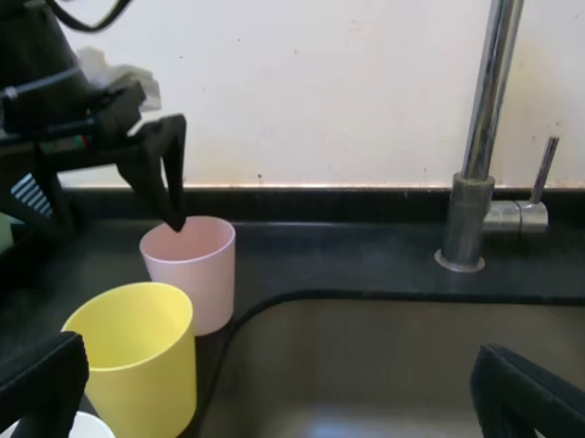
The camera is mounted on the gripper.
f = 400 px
### Say the depth of the point at column 128, row 325. (Unit: millimeters)
about 252mm

### Does the point at column 33, row 313 lie farther from the camera than the point at column 354, row 364? True or false?
true

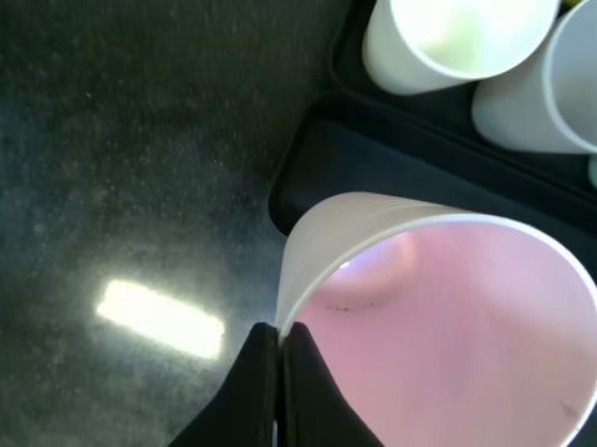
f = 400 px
### Say the depth of the point at column 503, row 330. (Unit: millimeters)
about 122mm

### Does the point at column 112, row 385 lie farther from the camera than the point at column 414, row 55? True or false?
true

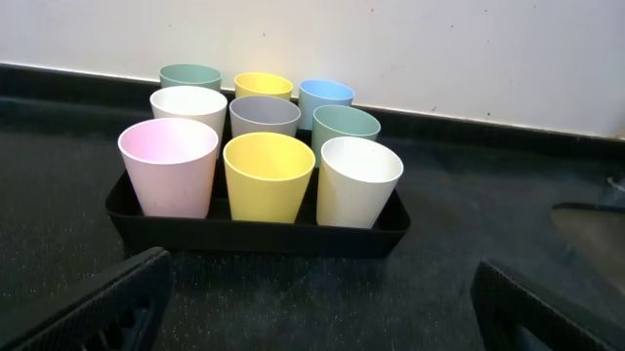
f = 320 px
### Say the depth of the point at column 597, row 236. (Unit: millimeters)
about 392mm

### Does the point at column 579, row 188 lie farther from the camera than the point at column 107, row 240? True or false?
true

